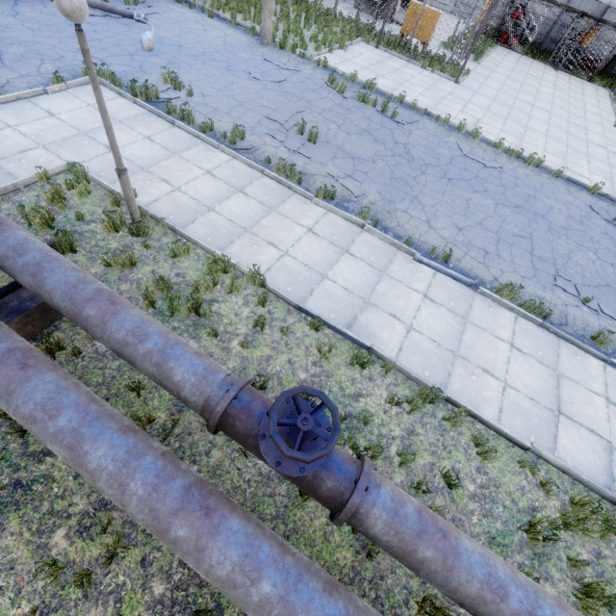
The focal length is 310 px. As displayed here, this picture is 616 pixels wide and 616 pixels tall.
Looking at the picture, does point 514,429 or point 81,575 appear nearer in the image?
point 81,575

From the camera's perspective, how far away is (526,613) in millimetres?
2787

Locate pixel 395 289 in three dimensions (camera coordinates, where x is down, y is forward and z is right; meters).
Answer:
(-0.40, 6.64, 1.88)

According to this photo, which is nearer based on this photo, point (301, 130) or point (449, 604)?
point (449, 604)

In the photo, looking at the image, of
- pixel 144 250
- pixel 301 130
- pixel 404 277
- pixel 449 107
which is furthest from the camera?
pixel 449 107

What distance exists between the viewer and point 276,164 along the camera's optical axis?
314 inches

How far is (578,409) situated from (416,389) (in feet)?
10.6

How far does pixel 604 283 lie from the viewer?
842 centimetres

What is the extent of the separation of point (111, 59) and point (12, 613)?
13641 millimetres

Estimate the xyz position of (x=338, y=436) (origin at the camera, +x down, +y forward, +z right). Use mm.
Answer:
(1118, 2680, 264)

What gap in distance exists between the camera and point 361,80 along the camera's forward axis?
13398 mm

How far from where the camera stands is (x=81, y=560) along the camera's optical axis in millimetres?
3312

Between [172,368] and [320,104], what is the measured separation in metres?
11.6

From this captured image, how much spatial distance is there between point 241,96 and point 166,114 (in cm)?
292

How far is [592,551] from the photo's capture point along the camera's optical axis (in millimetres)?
4410

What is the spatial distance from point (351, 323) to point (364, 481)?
3.16 m

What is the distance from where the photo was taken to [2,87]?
796cm

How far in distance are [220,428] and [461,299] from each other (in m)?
5.81

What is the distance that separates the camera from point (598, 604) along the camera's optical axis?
12.6 ft

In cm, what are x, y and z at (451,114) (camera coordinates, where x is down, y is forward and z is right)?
(-860, 1366, 638)

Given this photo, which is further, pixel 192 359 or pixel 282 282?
pixel 282 282

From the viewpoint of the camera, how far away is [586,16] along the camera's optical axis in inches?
965

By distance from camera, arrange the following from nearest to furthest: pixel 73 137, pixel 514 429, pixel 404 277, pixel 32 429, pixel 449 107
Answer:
1. pixel 32 429
2. pixel 514 429
3. pixel 404 277
4. pixel 73 137
5. pixel 449 107
